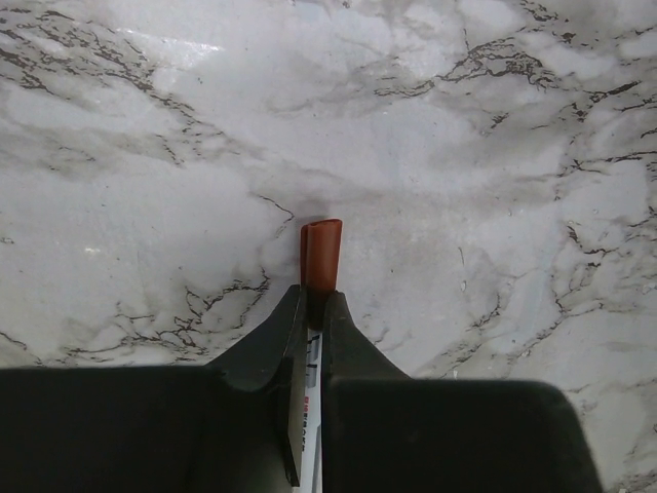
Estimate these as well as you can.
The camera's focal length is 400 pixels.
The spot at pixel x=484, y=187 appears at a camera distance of 156 millimeters.
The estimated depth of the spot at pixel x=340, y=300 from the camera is 131 millimeters.
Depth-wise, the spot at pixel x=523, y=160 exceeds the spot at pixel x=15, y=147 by 34 millimeters.
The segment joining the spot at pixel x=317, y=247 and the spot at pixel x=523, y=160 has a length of 88 millimeters.
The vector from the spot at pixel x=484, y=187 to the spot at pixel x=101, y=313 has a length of 151 millimeters.
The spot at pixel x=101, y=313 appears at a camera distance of 144 millimeters.
